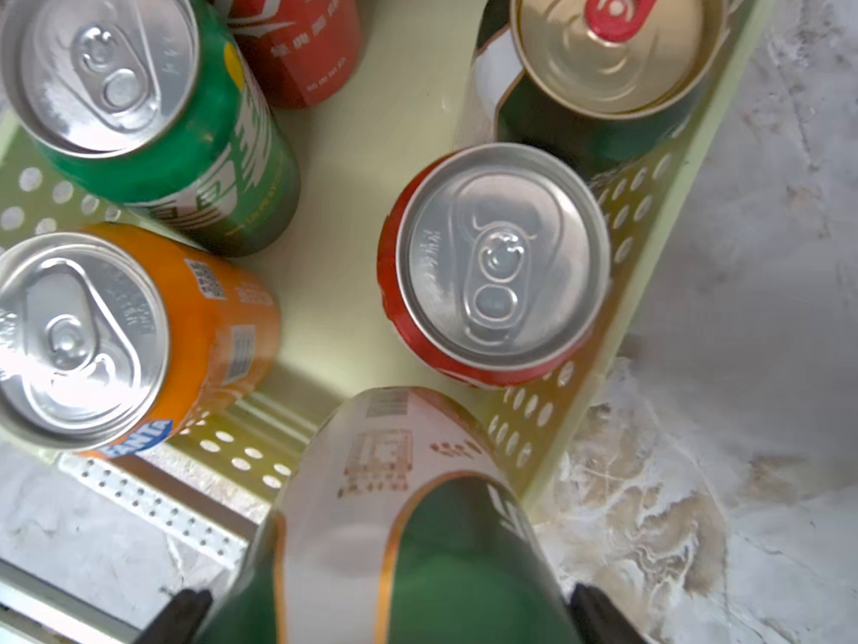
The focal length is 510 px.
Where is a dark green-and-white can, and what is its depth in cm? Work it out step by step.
Pixel: (604, 13)
Endpoints: (488, 1), (713, 63)
Span in the image = √((713 − 488)² + (63 − 1)²) = 233 px
True span ≈ 6.0 cm
Distance = focal length × true span / span in the image = 510 × 6.0 / 233 = 13.1 cm
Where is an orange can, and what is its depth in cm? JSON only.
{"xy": [119, 335], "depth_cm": 13.3}
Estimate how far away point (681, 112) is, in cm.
13.4
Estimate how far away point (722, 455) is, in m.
0.240
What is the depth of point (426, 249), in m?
0.131
